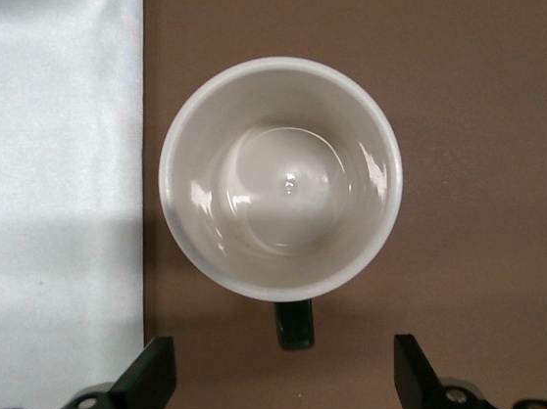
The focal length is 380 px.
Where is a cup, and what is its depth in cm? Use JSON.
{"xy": [280, 160], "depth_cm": 22.8}
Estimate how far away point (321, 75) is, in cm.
16.7
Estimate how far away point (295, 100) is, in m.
0.193
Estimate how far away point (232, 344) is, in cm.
23.5
